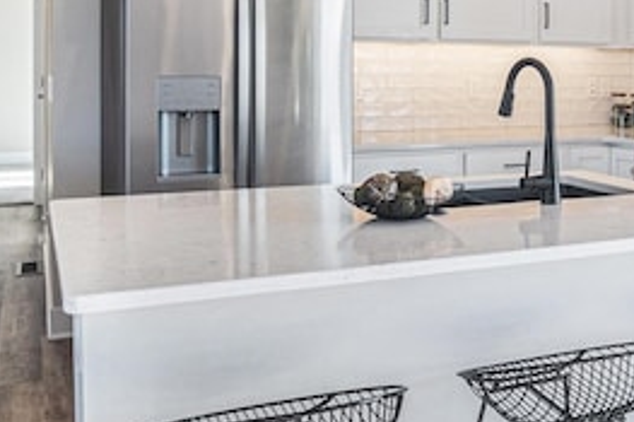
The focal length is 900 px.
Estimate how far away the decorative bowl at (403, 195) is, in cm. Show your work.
Endpoints: (339, 194), (455, 188)
True size ≈ 28.5 cm
Size in the image = √((455 − 339)² + (194 − 188)²) = 116 px
Depth = focal length × true size / size in the image = 900 × 28.5 / 116 = 221.1 cm
